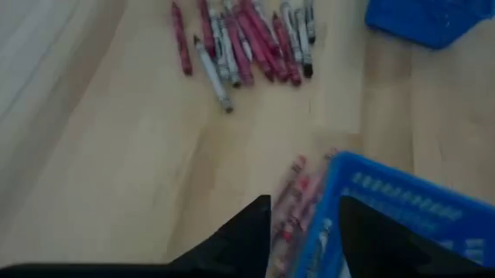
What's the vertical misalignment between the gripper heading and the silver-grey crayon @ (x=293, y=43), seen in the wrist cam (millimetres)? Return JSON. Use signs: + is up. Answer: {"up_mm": 68}
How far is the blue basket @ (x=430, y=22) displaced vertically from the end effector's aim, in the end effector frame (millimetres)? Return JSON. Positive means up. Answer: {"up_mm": 88}
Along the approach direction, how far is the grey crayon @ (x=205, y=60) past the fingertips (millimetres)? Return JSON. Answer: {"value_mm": 180}
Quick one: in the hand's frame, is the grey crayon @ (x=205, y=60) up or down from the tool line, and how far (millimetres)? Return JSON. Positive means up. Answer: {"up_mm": 53}
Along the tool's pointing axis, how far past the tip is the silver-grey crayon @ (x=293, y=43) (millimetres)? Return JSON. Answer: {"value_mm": 203}
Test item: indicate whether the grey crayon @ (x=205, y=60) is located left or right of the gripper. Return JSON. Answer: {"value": "left"}
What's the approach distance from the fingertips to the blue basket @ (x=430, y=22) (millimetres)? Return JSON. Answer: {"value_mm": 202}
